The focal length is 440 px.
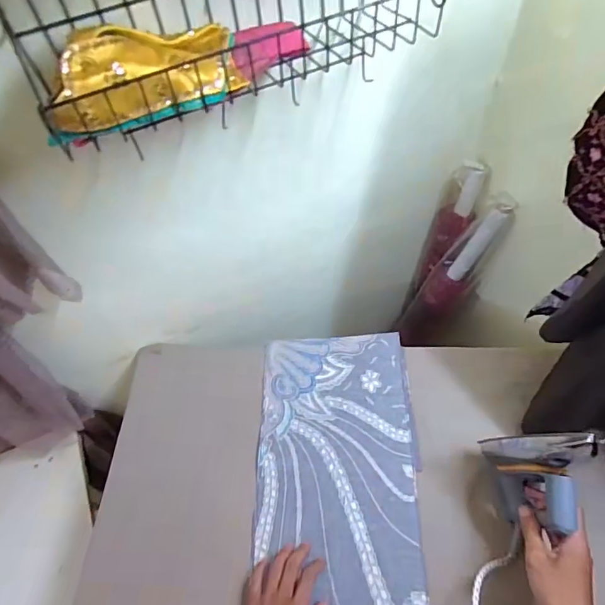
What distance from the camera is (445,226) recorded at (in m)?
0.897

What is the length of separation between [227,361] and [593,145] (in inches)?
23.80

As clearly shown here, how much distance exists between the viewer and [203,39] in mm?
445

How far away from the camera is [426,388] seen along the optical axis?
82.4 cm

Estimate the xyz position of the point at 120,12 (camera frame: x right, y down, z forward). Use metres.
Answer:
(-0.176, -0.280, 0.428)

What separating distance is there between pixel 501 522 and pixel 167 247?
2.049 ft

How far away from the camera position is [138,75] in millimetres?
385

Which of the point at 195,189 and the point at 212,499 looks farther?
the point at 212,499

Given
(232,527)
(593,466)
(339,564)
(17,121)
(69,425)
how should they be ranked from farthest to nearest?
(69,425) > (232,527) > (593,466) > (339,564) > (17,121)

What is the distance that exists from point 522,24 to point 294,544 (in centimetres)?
80.5

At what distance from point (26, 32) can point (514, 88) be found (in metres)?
0.672

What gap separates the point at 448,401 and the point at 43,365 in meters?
0.680

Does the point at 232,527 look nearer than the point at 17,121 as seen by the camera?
No

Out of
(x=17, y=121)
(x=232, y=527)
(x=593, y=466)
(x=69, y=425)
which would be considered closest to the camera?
(x=17, y=121)

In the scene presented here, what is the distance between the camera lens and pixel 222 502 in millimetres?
714

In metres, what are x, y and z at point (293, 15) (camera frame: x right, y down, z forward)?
(-0.010, -0.324, 0.501)

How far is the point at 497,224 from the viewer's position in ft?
2.648

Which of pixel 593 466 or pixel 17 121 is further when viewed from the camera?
pixel 593 466

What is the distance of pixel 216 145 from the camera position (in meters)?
0.579

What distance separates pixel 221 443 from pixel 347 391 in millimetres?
226

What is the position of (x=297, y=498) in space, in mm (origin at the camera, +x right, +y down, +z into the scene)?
(-8, 279, 633)

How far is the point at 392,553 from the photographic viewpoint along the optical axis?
0.587 meters

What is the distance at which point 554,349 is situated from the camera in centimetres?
70.9
